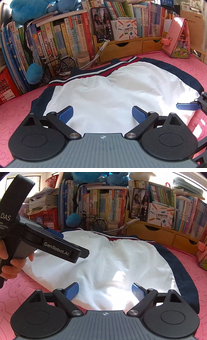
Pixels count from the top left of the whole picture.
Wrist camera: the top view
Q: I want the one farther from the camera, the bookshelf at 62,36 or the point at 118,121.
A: bookshelf at 62,36
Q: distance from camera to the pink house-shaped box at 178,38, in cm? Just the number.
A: 34.9
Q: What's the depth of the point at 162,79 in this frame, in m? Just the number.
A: 0.221
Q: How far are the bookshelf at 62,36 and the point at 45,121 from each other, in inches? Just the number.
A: 14.0
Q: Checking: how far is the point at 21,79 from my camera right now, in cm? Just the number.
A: 27.8
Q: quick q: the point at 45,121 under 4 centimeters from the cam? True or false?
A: false
